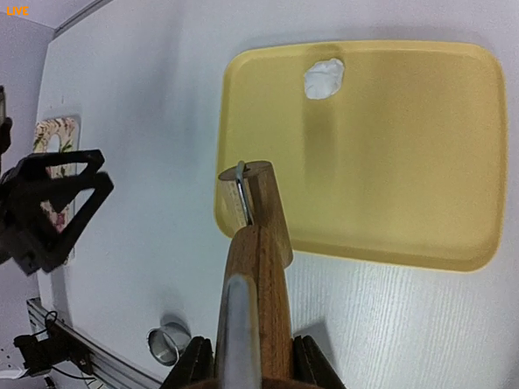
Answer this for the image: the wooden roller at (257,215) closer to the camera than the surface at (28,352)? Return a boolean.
true
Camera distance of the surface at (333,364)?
11.8 inches
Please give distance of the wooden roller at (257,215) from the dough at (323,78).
7.6 inches
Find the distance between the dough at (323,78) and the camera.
10.9 inches
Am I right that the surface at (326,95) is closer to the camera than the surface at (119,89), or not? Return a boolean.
true
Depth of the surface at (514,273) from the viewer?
8.5 inches
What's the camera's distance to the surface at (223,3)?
13.9 inches
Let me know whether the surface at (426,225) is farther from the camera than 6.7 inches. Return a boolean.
true
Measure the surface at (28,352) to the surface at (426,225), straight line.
27.6 inches
